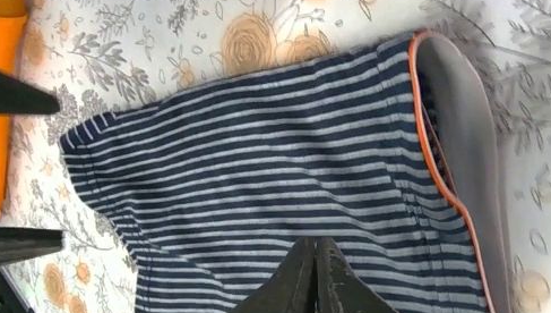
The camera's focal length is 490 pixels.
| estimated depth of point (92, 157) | 33.1cm |
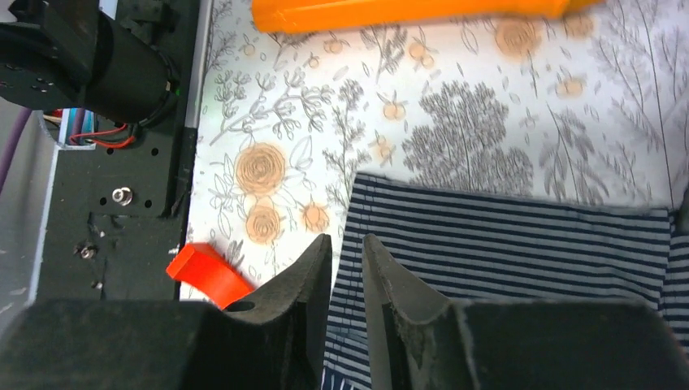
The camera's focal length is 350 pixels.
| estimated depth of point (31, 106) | 20.6cm |
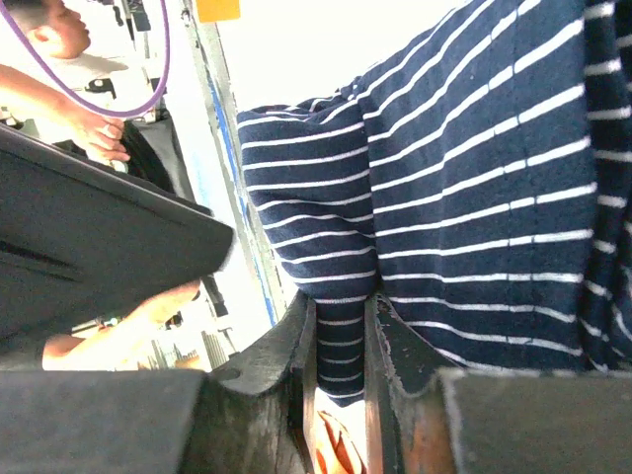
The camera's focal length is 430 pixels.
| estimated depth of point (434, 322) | 11.5cm |
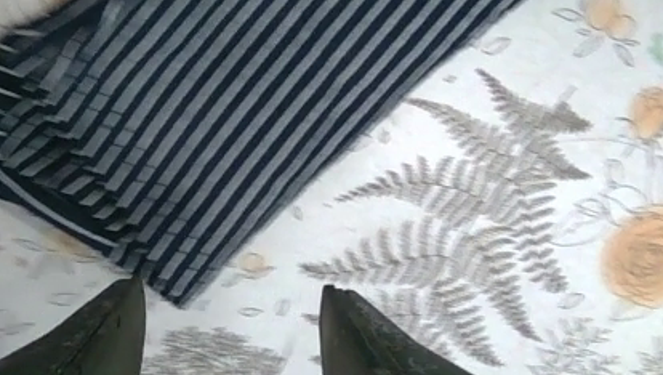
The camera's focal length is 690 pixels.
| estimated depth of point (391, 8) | 24.2cm |
